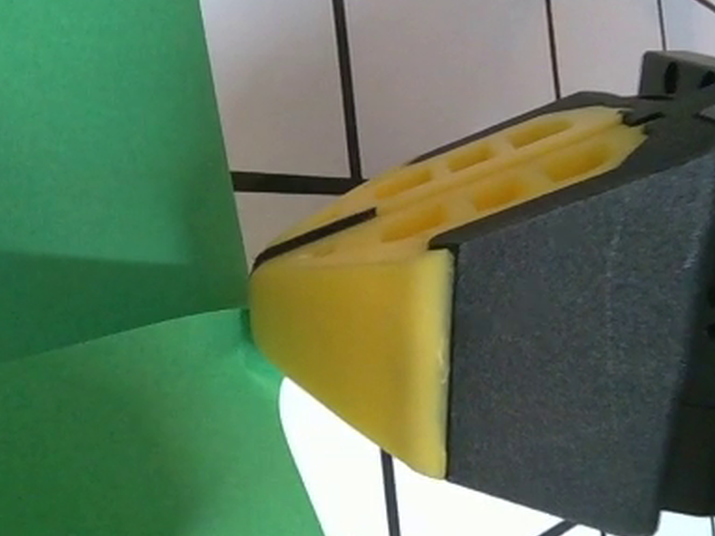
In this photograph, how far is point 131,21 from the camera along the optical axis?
131 mm

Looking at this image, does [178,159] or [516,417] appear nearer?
[516,417]

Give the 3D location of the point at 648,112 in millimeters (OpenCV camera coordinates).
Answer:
(43, -23, 110)

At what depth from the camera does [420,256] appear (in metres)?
0.094

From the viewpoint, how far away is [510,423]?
101 mm

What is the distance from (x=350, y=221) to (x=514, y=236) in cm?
3.3

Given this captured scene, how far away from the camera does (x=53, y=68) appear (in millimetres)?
120

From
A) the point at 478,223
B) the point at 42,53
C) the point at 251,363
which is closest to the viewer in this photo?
the point at 478,223

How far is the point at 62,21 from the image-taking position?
122 millimetres

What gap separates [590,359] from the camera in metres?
0.097

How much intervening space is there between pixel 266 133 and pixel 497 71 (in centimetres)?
9.3

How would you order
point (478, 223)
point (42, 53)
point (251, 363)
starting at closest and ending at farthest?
point (478, 223), point (42, 53), point (251, 363)

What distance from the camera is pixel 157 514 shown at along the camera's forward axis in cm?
12.3

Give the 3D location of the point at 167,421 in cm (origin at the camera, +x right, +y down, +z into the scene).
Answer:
(-3.3, 2.7, 12.7)

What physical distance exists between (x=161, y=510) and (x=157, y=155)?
6.2 centimetres

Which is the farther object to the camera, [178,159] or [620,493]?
[178,159]

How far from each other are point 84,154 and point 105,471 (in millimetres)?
52

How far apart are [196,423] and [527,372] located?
6.3 cm

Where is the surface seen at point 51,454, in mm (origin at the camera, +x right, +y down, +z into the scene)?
(-47, 29, 112)

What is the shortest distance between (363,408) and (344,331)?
1.2cm

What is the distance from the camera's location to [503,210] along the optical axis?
97 millimetres

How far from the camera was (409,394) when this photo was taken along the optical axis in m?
0.100

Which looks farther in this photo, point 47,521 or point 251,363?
point 251,363
